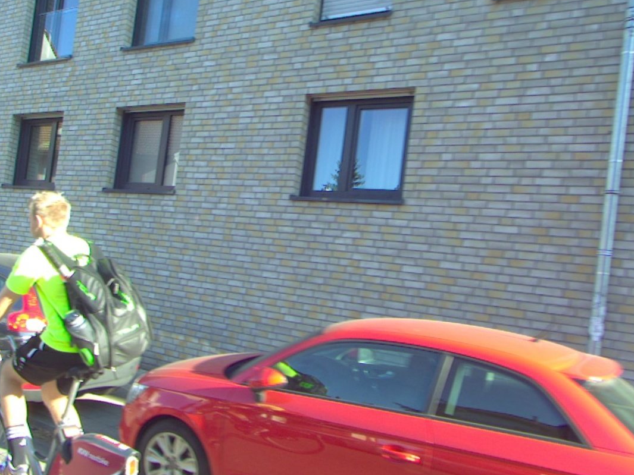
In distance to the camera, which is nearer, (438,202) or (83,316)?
(83,316)

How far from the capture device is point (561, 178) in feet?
19.9

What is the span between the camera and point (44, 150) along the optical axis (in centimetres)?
1076

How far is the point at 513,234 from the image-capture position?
6.18 m

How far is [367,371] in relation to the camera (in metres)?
3.44

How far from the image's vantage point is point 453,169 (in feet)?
21.5

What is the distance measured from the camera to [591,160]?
6024mm

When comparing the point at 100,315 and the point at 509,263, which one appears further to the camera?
the point at 509,263

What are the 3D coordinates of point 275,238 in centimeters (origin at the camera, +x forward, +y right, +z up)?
(738, -53, -2)

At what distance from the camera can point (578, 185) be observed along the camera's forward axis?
19.7 feet

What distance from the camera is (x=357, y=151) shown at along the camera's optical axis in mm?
7446

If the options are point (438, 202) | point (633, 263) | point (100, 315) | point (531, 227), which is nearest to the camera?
point (100, 315)

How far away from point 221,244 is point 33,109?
15.7 feet

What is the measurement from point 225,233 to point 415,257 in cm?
255

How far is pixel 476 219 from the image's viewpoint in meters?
6.37

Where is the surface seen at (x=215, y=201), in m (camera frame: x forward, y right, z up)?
(7.86, -1.37, 0.47)

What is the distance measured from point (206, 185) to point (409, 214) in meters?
2.87

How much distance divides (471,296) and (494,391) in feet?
10.4

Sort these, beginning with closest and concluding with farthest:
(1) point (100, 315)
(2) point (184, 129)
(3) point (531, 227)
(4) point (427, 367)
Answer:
(1) point (100, 315), (4) point (427, 367), (3) point (531, 227), (2) point (184, 129)

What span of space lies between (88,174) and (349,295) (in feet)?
15.9

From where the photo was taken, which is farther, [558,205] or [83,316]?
[558,205]

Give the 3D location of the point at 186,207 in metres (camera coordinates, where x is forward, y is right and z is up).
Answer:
(8.09, -1.83, 0.40)

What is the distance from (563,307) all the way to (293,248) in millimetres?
3006
